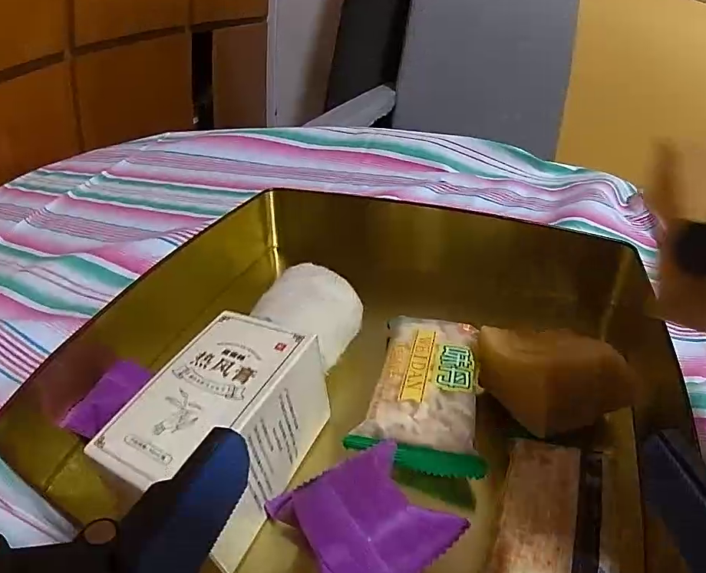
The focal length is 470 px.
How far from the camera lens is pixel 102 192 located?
503 millimetres

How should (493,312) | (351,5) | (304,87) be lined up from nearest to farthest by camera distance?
(493,312), (351,5), (304,87)

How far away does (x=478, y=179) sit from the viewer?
1.603 feet

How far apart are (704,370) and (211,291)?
32.9 cm

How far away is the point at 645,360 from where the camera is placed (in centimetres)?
20.8

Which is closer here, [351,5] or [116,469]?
[116,469]

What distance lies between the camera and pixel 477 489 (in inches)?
7.27

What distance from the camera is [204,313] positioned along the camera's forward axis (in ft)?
1.001

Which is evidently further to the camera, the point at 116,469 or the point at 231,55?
the point at 231,55

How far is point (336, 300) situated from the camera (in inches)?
9.82

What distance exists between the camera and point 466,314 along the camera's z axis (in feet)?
0.984

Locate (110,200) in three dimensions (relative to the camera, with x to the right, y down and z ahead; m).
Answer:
(-0.281, -0.096, 0.481)

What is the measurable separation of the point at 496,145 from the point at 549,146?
1.595 feet

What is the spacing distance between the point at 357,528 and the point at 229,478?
0.056 meters

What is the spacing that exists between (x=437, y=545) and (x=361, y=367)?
13.7 centimetres

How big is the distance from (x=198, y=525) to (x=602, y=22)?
109.6 cm

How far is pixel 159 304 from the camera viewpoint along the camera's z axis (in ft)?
0.860

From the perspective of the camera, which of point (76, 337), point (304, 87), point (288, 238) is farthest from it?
point (304, 87)

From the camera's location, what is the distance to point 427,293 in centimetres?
32.1

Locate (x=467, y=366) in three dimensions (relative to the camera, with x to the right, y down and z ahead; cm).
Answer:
(5.6, 3.9, 22.5)

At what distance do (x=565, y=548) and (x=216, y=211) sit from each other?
405 mm

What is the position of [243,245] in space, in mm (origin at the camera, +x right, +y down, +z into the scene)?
(-80, -29, 338)

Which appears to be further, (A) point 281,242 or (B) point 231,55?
(B) point 231,55
